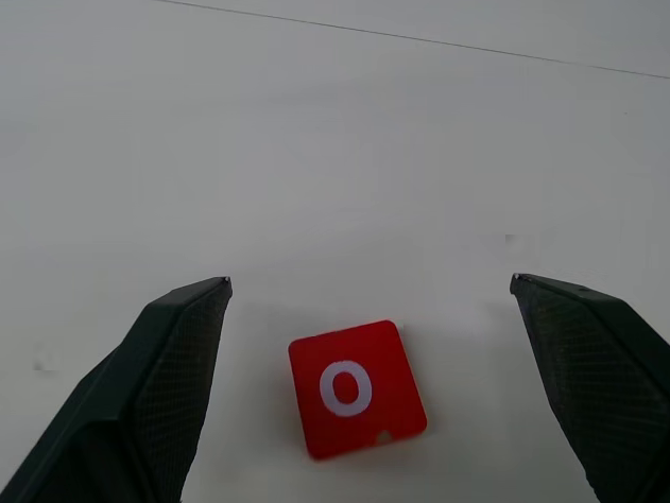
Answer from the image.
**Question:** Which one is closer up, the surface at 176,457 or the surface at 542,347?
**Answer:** The surface at 176,457

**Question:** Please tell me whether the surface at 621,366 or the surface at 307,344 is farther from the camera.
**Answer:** The surface at 307,344

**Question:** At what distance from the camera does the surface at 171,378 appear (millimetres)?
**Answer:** 66 mm

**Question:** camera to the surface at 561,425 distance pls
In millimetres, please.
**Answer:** 82 mm

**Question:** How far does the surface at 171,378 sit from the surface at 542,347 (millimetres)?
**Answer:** 74 mm

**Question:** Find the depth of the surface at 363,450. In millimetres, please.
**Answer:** 100 mm

